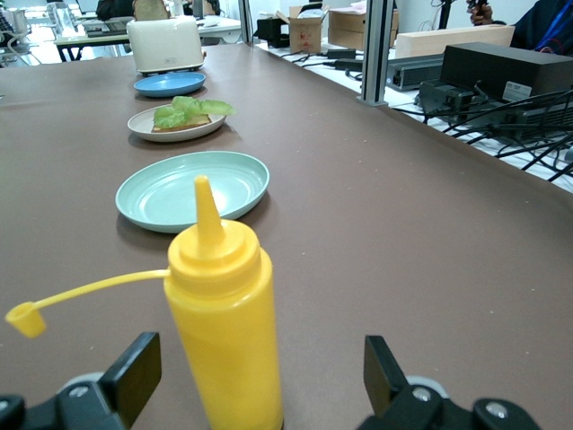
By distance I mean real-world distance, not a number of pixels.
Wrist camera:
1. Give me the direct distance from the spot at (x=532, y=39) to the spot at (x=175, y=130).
171.1 cm
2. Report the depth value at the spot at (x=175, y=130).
66.1 cm
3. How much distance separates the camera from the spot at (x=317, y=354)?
26.8 cm
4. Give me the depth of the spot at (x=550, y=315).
28.6 cm
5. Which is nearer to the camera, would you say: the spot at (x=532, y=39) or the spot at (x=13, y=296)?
the spot at (x=13, y=296)
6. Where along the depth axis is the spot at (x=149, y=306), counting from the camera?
31.7 cm
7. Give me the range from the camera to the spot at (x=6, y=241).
41.5 cm
